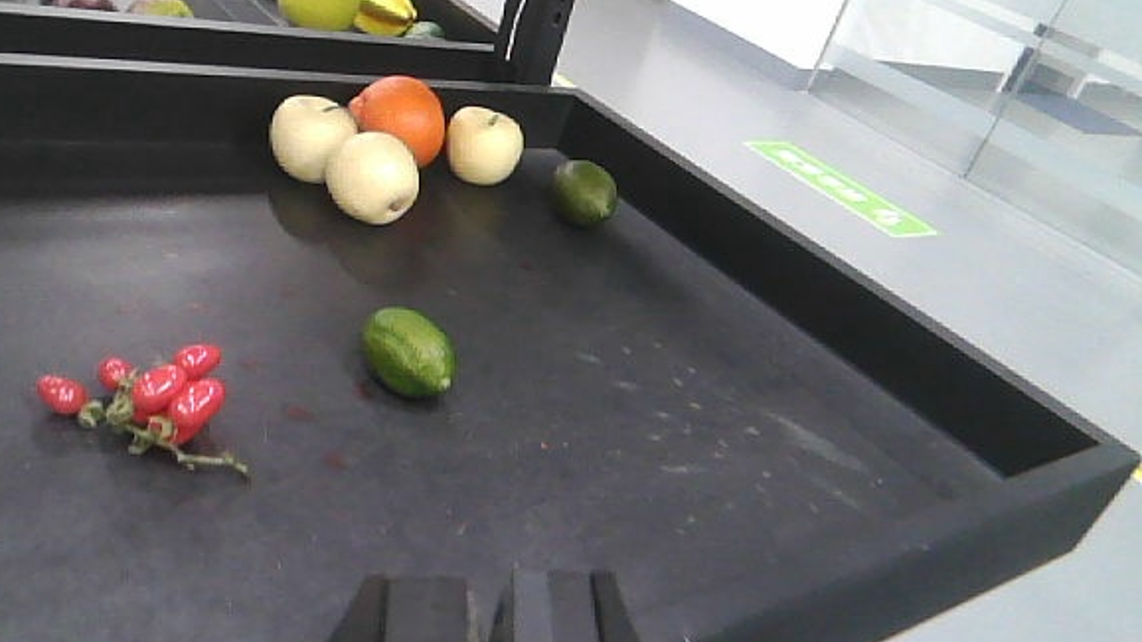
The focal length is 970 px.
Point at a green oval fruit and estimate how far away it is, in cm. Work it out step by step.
Location: (411, 356)
Opposite edges: (371, 316), (445, 390)
Apparent size = √((445 - 371)² + (390 - 316)²) = 105 px
Actual size ≈ 7.7 cm
Distance from the camera = focal length × actual size / apparent size = 970 × 7.7 / 105 = 71.1 cm
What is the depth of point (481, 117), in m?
1.001
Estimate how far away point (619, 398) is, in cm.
75.9
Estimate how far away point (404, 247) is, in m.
0.882
